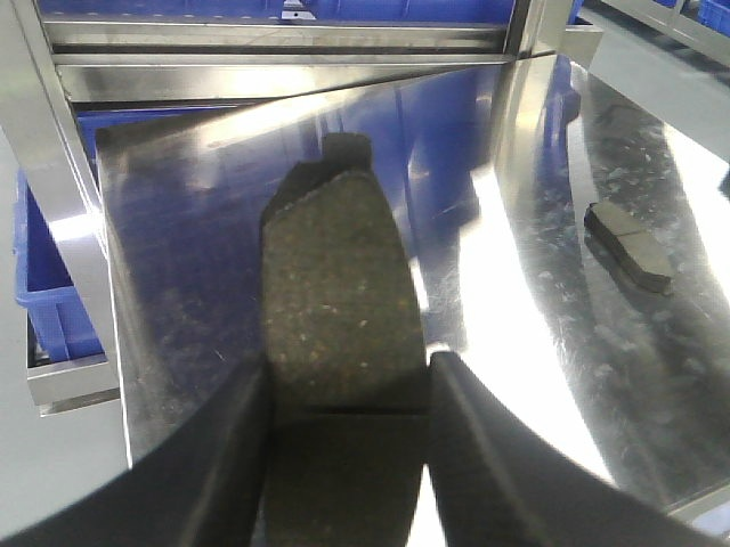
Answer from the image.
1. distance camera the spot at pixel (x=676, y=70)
Estimated at 252.1 cm.
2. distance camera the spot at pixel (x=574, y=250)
Estimated at 48.1 cm.
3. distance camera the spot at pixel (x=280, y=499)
Estimated at 11.6 cm.
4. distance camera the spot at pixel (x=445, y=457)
Estimated at 9.8 cm.
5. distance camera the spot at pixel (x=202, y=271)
Estimated at 44.1 cm.
